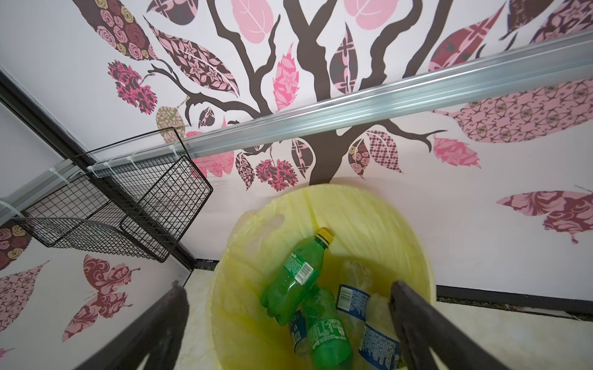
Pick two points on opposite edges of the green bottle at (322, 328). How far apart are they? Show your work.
Actual span: about 5.4 cm
Edge pixels: (307, 331), (342, 325)
Span in the image = sqrt((342 - 307)^2 + (331 - 325)^2) = 36 px
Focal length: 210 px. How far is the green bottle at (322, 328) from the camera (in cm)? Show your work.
Depth = focal length * actual span / span in the image = 210 * 5.4 / 36 = 31.5 cm
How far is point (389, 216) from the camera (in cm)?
27.8
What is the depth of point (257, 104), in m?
0.32
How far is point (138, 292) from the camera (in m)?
0.62
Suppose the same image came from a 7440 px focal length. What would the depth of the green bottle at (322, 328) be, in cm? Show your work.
Depth = focal length * actual span / span in the image = 7440 * 5.4 / 36 = 1116.0 cm
